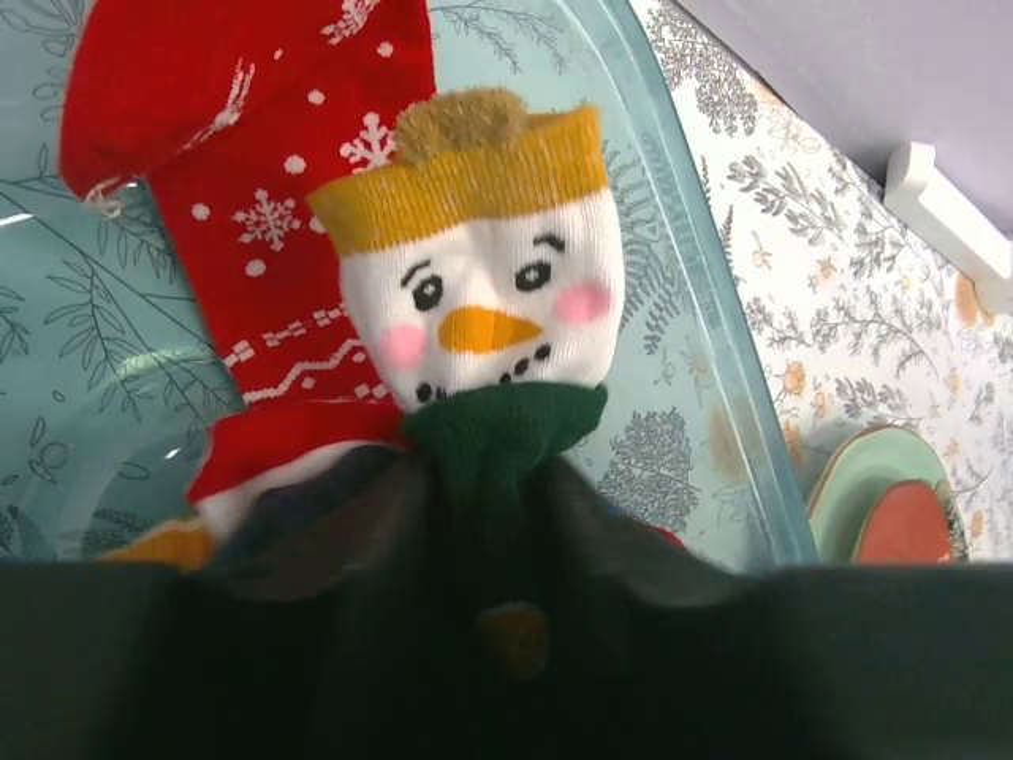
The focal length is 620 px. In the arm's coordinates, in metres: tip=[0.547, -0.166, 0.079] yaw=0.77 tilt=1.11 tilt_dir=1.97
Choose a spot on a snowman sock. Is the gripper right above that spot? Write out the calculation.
Snowman sock: pixel (477, 303)
Going straight down, the gripper lands at: (390, 458)
Gap right in the picture ≈ -0.026 m, ignoring height (the point only appears right of the landing spot because of the viewpoint)
Gap up in the picture ≈ 0.028 m
Picture right, in the arm's axes = (cos(yaw), sin(yaw)) = (cos(0.77), sin(0.77)) = (0.718, 0.696)
Picture up, in the arm's axes = (-sin(yaw), cos(yaw)) = (-0.696, 0.718)
Move = gap right · picture right + gap up · picture up = -0.026 · (0.718, 0.696) + 0.028 · (-0.696, 0.718) = (-0.038, 0.002) m
New position = tip + move = (0.547, -0.166) + (-0.038, 0.002) = (0.509, -0.164) m
Length of the move = √((-0.038)² + 0.002²) = 0.038 m
Lined up (within 0.02 m)? 0.038 ≥ 0.02, so no
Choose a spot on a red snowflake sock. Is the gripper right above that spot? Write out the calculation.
Red snowflake sock: pixel (271, 208)
Going straight down, the gripper lands at: (390, 458)
Gap right in the picture ≈ -0.045 m
Gap up in the picture ≈ 0.063 m
Picture right, in the arm's axes = (cos(yaw), sin(yaw)) = (cos(0.77), sin(0.77)) = (0.718, 0.696)
Picture up, in the arm's axes = (-sin(yaw), cos(yaw)) = (-0.696, 0.718)
Move = gap right · picture right + gap up · picture up = -0.045 · (0.718, 0.696) + 0.063 · (-0.696, 0.718) = (-0.076, 0.014) m
New position = tip + move = (0.547, -0.166) + (-0.076, 0.014) = (0.471, -0.152) m
Length of the move = √((-0.076)² + 0.014²) = 0.077 m
Lined up (within 0.02 m)? 0.077 ≥ 0.02, so no
